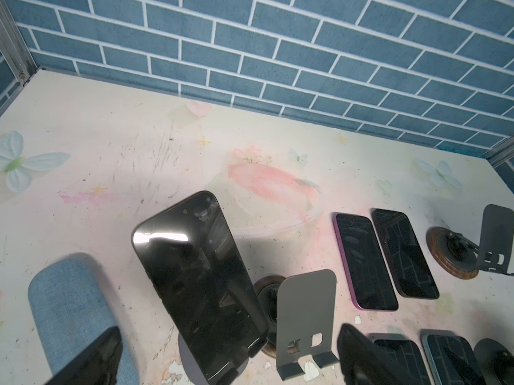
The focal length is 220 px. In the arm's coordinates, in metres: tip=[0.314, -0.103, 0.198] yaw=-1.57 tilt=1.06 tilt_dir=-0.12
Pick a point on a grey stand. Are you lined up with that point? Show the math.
Grey stand: at (306, 292)
Going straight down, the gripper lands at: (198, 347)
Gap right in the picture ~ 0.105 m
Gap up in the picture ~ 0.045 m
Picture right, in the arm's axes = (cos(yaw), sin(yaw)) = (cos(-1.57), sin(-1.57)) = (0.001, -1.000)
Picture up, in the arm's axes = (-sin(yaw), cos(yaw)) = (1.000, 0.001)
Move = gap right * picture right + gap up * picture up = 0.105 * (0.001, -1.000) + 0.045 * (1.000, 0.001) = (0.045, -0.105) m
Goal = tip + move = (0.314, -0.103) + (0.045, -0.105) = (0.359, -0.208) m
Length of the move = sqrt(0.045**2 + (-0.105)**2) = 0.114 m
Lined up (within 0.02 m)? 0.114 >= 0.02, so no
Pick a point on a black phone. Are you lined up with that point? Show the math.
Black phone: at (402, 350)
Going straight down, the gripper lands at: (198, 347)
Gap right in the picture ~ 0.284 m
Gap up in the picture ~ 0.001 m
Picture right, in the arm's axes = (cos(yaw), sin(yaw)) = (cos(-1.57), sin(-1.57)) = (0.001, -1.000)
Picture up, in the arm's axes = (-sin(yaw), cos(yaw)) = (1.000, 0.001)
Move = gap right * picture right + gap up * picture up = 0.284 * (0.001, -1.000) + 0.001 * (1.000, 0.001) = (0.001, -0.284) m
Goal = tip + move = (0.314, -0.103) + (0.001, -0.284) = (0.315, -0.387) m
Length of the move = sqrt(0.001**2 + (-0.284)**2) = 0.284 m
Lined up (within 0.02 m)? 0.284 >= 0.02, so no
